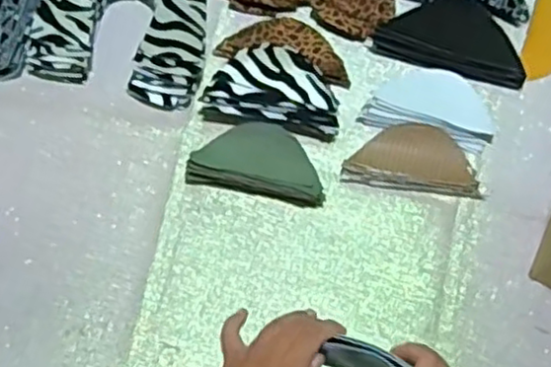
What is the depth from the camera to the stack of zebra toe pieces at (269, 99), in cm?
61.7
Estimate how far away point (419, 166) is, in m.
0.620
